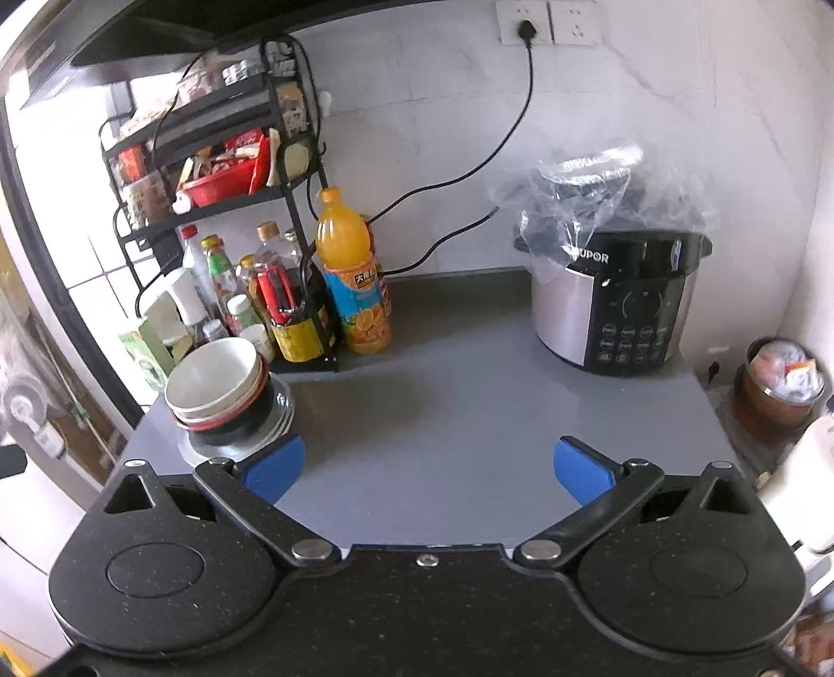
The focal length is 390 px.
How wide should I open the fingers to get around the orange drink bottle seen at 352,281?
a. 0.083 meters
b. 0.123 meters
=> a
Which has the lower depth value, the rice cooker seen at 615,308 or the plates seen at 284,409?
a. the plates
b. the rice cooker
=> b
